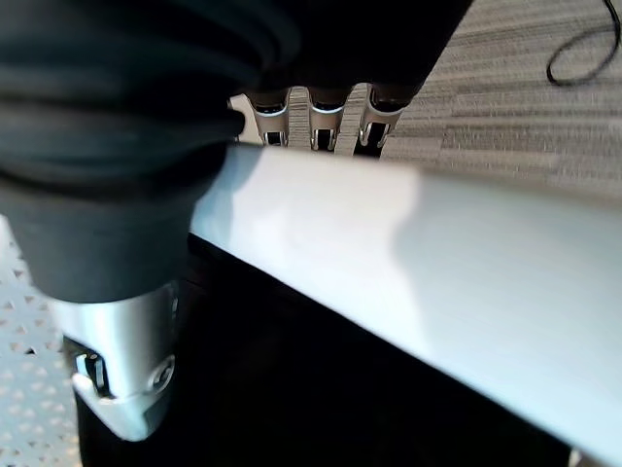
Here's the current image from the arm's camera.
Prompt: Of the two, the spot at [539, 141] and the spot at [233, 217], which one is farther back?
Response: spot at [539, 141]

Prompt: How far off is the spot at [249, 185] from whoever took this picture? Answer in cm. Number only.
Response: 8.1

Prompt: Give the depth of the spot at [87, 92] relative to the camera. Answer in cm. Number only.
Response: 4.2

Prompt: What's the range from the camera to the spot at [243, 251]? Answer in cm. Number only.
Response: 8.4

